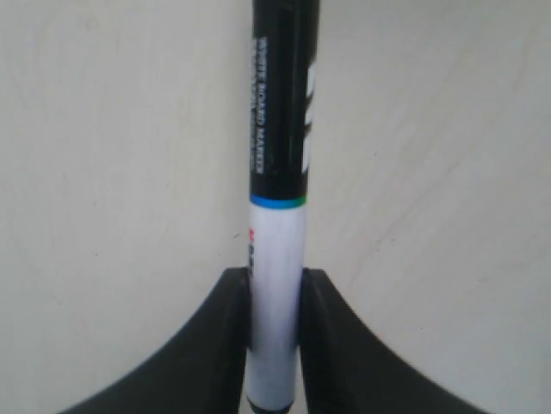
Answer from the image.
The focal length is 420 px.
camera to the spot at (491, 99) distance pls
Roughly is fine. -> 13 centimeters
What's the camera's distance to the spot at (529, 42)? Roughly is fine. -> 12 centimeters
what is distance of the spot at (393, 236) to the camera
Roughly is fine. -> 17 centimeters
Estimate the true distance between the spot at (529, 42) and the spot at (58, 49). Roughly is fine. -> 15 centimeters
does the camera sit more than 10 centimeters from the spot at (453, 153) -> Yes
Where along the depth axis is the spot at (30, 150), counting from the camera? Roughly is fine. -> 19 centimeters
